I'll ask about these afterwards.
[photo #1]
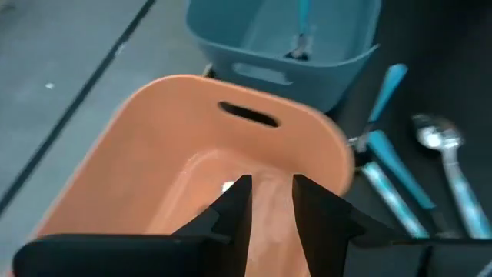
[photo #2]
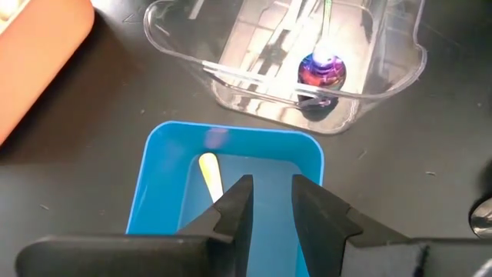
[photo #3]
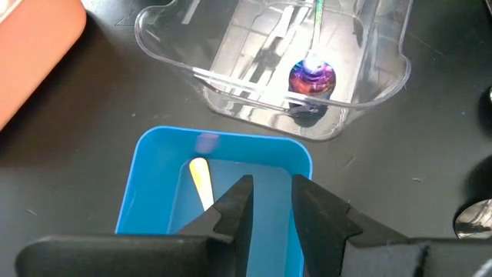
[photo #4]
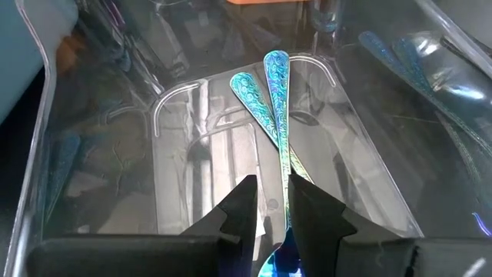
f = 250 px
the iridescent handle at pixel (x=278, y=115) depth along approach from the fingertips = 70 mm
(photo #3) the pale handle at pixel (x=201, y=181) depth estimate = 237 mm
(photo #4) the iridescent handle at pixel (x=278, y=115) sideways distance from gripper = 11 mm right
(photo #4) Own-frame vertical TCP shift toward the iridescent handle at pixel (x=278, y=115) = Up
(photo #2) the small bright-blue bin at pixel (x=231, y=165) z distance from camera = 243 mm
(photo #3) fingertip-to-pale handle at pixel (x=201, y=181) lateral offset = 55 mm left
